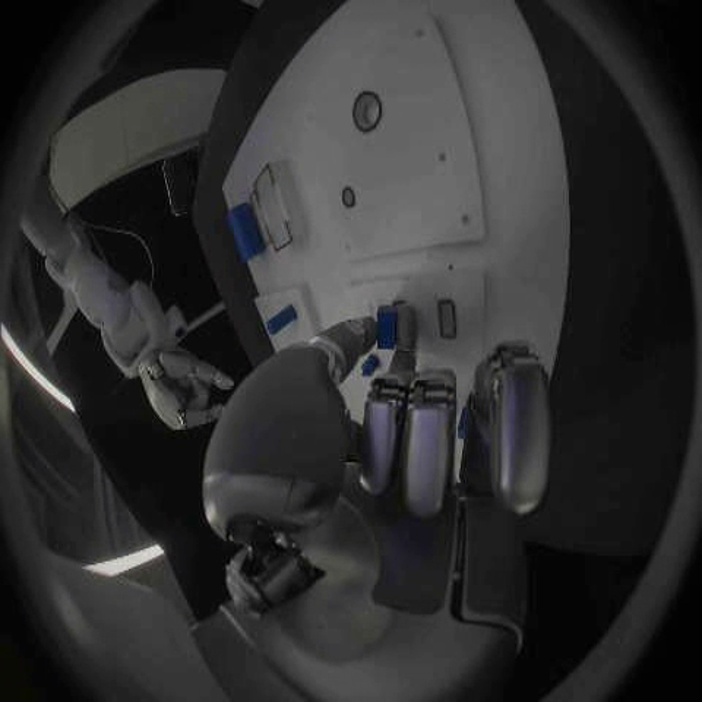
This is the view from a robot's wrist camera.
The surface at (351, 130) vs the surface at (268, 186): is the first one nearer the camera? Answer yes or no.
yes
From the surface at (382, 364), how far is the surface at (351, 130), in millimeters? Tell me briefly.
Approximately 163 mm.
Between the surface at (464, 367) and the surface at (318, 158), how far is it, in millimeters? Tell me briefly.
About 174 mm, straight-line.
Estimate the distance that separates the surface at (399, 302) and the surface at (242, 252). Measure in millimeters. Tell me briefly.
Estimated: 200 mm.
Say the depth of the surface at (399, 302). Measure in millimeters. Tell me briefly.
Somewhere near 143 mm.
If I'm looking through this camera, how far away is the surface at (318, 158), in millimeters? Tell me briefly.
The camera is 130 mm from the surface at (318, 158).
The surface at (464, 367) is it farther from camera than the surface at (242, 252)? Answer yes or no.
no
